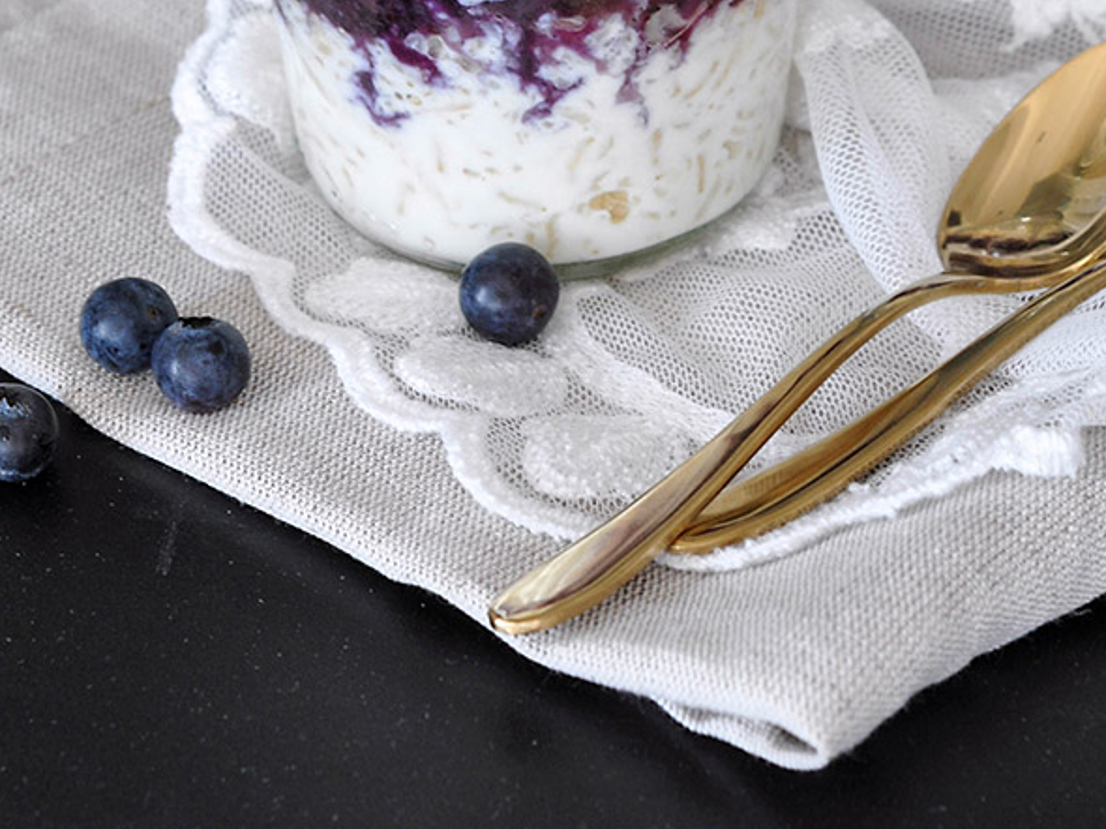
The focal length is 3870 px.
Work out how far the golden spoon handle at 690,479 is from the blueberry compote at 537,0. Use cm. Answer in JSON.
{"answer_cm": 6.5}
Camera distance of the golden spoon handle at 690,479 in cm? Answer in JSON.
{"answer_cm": 47.0}
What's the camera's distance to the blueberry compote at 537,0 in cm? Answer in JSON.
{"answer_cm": 49.6}
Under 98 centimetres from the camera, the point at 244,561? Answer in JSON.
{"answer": true}
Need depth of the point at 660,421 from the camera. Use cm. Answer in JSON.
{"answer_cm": 50.3}
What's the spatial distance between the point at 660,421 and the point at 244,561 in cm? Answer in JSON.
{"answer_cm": 5.7}
